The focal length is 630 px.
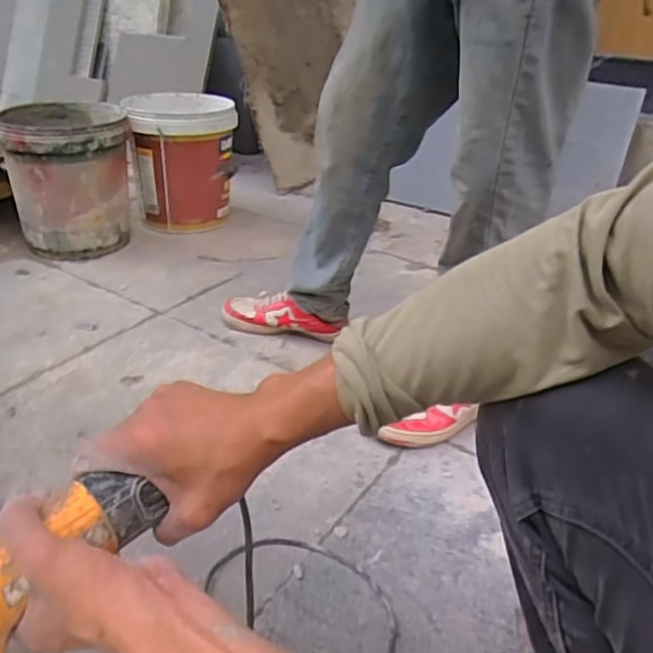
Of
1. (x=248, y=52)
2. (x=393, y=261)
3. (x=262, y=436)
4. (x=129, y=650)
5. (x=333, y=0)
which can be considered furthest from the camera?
(x=333, y=0)

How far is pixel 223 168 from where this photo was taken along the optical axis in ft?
5.83

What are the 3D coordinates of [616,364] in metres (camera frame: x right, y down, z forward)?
(0.169, 0.022, 0.379)

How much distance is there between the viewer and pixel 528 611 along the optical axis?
18.11 inches

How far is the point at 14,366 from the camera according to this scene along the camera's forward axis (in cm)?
115.2

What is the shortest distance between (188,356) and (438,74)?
67.7cm

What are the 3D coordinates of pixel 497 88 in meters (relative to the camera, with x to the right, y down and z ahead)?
(0.202, -0.283, 0.754)

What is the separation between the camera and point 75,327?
127.4 centimetres

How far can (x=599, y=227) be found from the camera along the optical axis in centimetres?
34.3

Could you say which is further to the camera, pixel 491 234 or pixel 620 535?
pixel 491 234

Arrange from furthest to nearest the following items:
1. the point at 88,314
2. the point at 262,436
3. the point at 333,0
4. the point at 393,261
1. the point at 333,0
2. the point at 393,261
3. the point at 88,314
4. the point at 262,436

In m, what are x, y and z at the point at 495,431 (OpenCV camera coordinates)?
(0.108, 0.067, 0.411)

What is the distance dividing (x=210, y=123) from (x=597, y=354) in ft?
4.87

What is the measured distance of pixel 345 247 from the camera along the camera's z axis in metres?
1.10

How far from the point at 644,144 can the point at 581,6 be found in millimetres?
1299

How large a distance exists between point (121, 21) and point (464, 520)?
250.6cm

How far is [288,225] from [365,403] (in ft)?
4.89

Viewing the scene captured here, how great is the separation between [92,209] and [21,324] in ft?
1.35

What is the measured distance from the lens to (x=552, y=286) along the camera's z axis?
360 mm

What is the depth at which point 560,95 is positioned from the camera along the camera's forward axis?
2.539ft

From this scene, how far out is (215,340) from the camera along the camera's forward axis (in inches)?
50.25

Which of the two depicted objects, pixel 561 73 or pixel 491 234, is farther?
pixel 491 234

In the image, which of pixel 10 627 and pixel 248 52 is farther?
pixel 248 52
